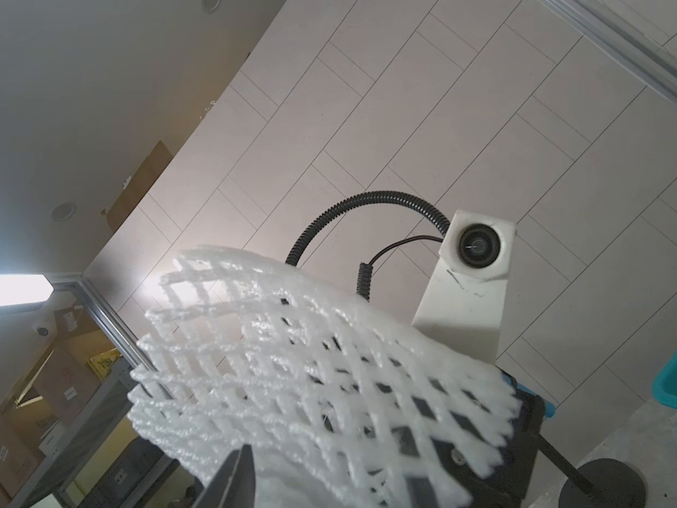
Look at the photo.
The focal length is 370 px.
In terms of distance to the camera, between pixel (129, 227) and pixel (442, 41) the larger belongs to pixel (129, 227).
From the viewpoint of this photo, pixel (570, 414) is 26.1 inches away.
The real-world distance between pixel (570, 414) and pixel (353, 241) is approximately 19.0 inches.
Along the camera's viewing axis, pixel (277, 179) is 31.1 inches out.
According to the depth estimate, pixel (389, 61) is 28.9 inches from the camera.
